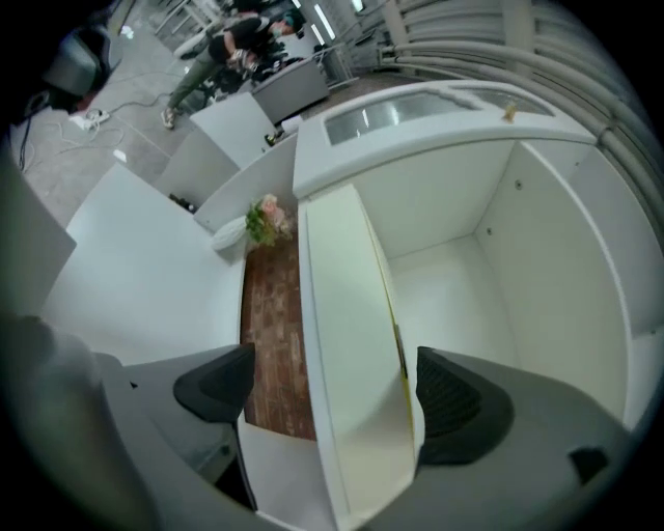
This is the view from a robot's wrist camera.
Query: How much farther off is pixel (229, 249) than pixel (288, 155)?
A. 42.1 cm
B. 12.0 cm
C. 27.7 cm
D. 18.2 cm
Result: C.
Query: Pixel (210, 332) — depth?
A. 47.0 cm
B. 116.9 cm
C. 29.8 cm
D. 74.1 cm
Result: A.
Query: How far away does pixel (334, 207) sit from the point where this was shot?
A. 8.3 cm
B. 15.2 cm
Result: B.
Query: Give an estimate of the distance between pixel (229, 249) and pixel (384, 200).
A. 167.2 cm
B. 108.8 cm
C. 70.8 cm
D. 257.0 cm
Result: C.
